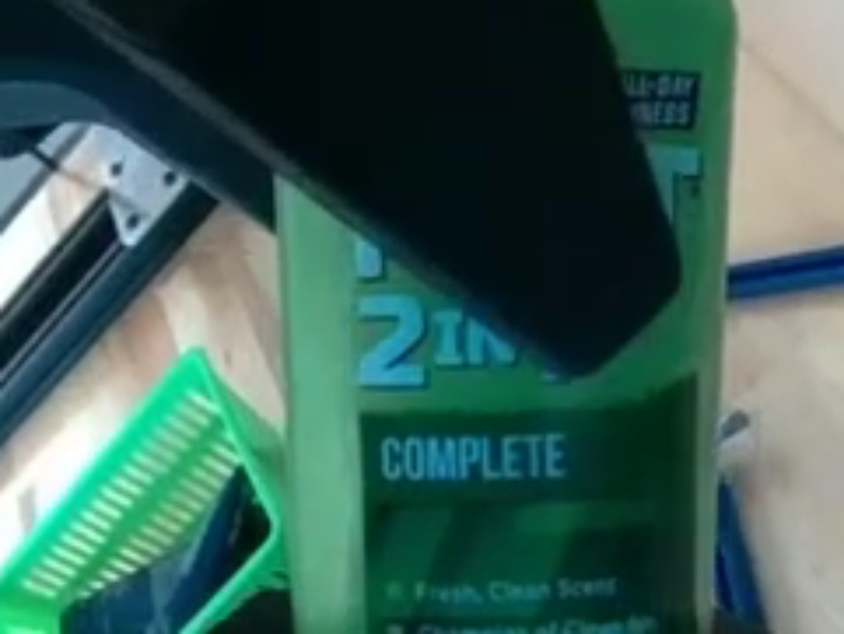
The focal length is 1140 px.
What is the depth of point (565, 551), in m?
0.085
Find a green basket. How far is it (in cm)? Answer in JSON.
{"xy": [145, 492], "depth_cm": 47.3}
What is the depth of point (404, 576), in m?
0.087
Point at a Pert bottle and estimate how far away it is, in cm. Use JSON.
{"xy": [502, 488], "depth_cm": 8.5}
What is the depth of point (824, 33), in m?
0.376
